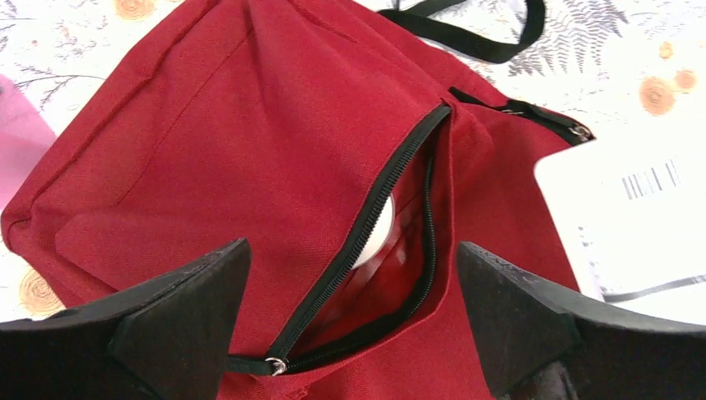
1. With respect to the gripper, is the red fabric at (246, 121) located on the left or on the right?
Left for the red fabric at (246, 121).
2. How far is the zipper at (569, 129) from my fingertips, in centimeters?
18 cm away.
3. How far should I advance the hand so its fingertips are level with the red fabric at (246, 121), in centimeters?
11 cm.
4. Lateral shift needed to align the end effector with the barcode, in centimeters?
From here, 12 cm to the right.
